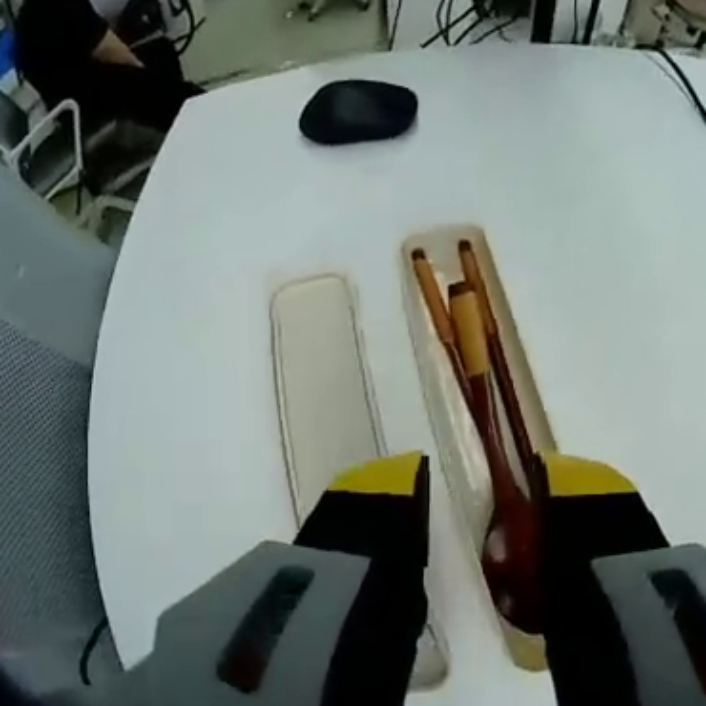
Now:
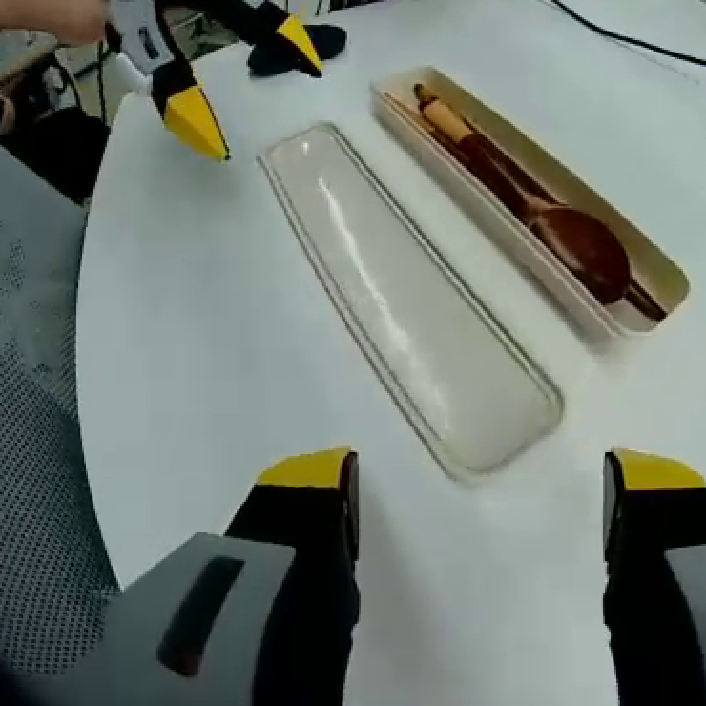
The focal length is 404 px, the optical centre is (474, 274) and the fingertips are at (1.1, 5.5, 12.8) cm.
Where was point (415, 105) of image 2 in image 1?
[445, 286]
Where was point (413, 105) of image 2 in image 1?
[443, 285]
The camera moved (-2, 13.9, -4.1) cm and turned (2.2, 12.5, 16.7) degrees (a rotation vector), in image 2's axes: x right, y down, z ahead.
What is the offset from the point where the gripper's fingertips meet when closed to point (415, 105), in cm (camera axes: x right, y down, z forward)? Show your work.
Same point in image 1: (445, 286)
Lens distortion: small
With the camera's turn undone = (445, 286) rotated by (-2.2, -12.5, -16.7) degrees = (362, 323)
Parallax in y = 323 - 105 = 218 px
Pixels from centre = 323 - 274 = 49 px
Depth = (focal length × move down - pixels from centre × move ahead) / parallax = (404 × 13.9 - 49 × (-4.1)) / 218 = (5615.6 - (-200.9)) / 218 = 5816.5 / 218 = 26.7 cm
Right of the camera ≈ -4.2 cm
Down from the camera ≈ -12.0 cm
From the fingertips = (right, down, depth) - fingertips = (-4.2, -12.0, 26.7) - (1.1, 5.5, 12.8) = (-5.3, -17.5, 13.9) cm
Between the fingers? no
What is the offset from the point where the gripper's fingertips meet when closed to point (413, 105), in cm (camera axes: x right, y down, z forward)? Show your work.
Same point in image 1: (443, 285)
Lens distortion: small
With the camera's turn undone = (443, 285) rotated by (-2.2, -12.5, -16.7) degrees = (360, 323)
Parallax in y = 323 - 105 = 218 px
Pixels from centre = 323 - 274 = 49 px
Depth = (focal length × move down - pixels from centre × move ahead) / parallax = (404 × 13.9 - 49 × (-4.1)) / 218 = (5615.6 - (-200.9)) / 218 = 5816.5 / 218 = 26.7 cm
Right of the camera ≈ -4.4 cm
Down from the camera ≈ -12.0 cm
From the fingertips = (right, down, depth) - fingertips = (-4.4, -12.0, 26.7) - (1.1, 5.5, 12.8) = (-5.5, -17.5, 13.9) cm
Between the fingers? no
